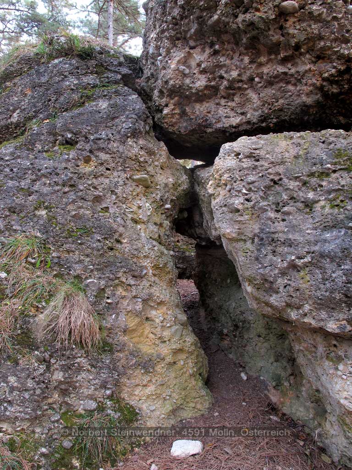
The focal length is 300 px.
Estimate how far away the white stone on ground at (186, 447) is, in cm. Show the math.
Endpoints: (170, 448), (203, 448)
Physical size ≈ 27.5 cm
Apparent size = 203 - 170 = 33 px
Depth = focal length · physical size / apparent size = 300 · 27.5 / 33 = 250.0 cm
